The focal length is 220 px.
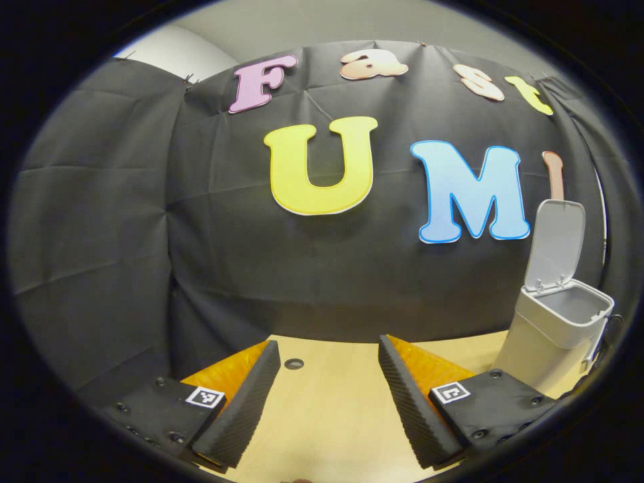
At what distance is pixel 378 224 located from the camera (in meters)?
0.572

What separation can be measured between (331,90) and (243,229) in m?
0.619

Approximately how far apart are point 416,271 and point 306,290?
0.334 meters

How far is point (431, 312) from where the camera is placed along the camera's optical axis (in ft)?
1.824

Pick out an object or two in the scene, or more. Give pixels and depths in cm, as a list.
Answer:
- desktop (332, 402): 37.6 cm

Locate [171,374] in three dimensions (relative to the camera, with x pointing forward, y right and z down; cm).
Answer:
(57.0, -65.4, 64.2)

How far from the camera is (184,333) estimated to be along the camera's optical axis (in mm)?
755

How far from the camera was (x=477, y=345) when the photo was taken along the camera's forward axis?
479mm

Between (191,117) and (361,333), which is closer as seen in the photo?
(361,333)

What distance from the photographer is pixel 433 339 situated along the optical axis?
0.565 meters

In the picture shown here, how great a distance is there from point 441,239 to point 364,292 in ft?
0.923

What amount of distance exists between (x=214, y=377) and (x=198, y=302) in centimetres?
85.4

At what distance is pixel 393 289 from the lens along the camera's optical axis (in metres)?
0.578

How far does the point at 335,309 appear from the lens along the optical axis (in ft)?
2.061

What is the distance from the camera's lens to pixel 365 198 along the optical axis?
57.4 centimetres

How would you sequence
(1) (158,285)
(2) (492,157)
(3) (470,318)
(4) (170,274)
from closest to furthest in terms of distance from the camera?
(2) (492,157) < (3) (470,318) < (1) (158,285) < (4) (170,274)

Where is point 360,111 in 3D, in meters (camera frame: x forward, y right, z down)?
(0.548, 0.118, -0.461)

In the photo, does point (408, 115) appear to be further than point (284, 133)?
No
